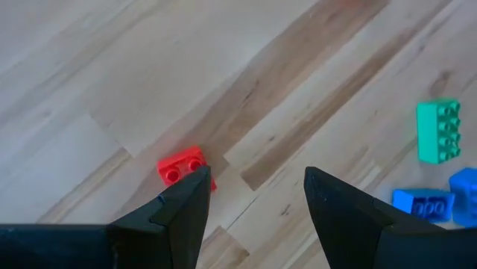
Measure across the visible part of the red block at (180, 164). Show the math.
Physical span ≈ 3.1 cm
Edge pixels: (160, 175), (202, 154)
Apparent span = √((202 − 160)² + (175 − 154)²) = 47 px
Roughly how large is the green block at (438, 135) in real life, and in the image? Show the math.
Physical span ≈ 6.5 cm
Edge pixels: (438, 99), (438, 163)
Apparent span = 163 − 99 = 64 px
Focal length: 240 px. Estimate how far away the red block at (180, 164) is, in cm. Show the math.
Distance from the camera = focal length × physical span / apparent span = 240 × 3.1 / 47 = 15.8 cm
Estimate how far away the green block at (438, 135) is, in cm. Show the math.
Distance from the camera = focal length × physical span / apparent span = 240 × 6.5 / 64 = 24.4 cm
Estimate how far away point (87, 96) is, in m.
0.16
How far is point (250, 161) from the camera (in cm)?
20.1
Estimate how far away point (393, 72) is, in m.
0.23
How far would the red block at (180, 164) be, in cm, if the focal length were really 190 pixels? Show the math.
Distance from the camera = focal length × physical span / apparent span = 190 × 3.1 / 47 = 12.5 cm
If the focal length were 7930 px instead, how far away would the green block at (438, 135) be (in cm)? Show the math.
Distance from the camera = focal length × physical span / apparent span = 7930 × 6.5 / 64 = 805.4 cm
